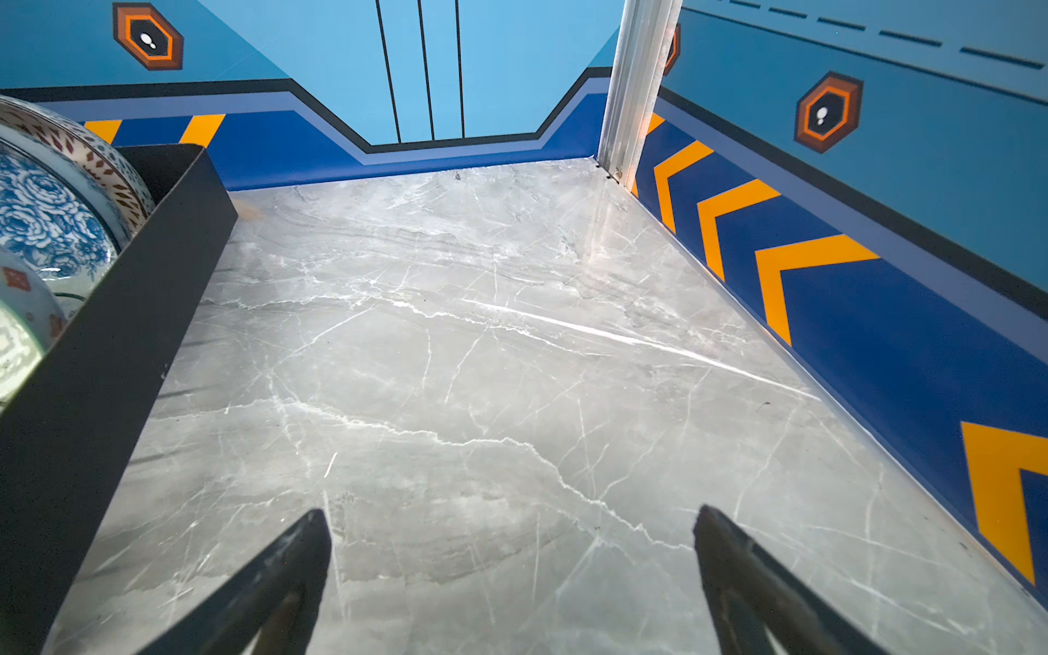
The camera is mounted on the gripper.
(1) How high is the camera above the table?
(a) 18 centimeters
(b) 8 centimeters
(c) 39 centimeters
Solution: (a) 18 centimeters
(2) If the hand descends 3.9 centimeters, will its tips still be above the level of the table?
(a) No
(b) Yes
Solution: (b) Yes
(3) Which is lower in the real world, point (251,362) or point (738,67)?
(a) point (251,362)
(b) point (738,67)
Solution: (a) point (251,362)
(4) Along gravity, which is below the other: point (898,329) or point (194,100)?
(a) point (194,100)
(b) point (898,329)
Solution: (b) point (898,329)
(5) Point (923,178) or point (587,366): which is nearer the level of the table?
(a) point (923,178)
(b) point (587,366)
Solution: (b) point (587,366)
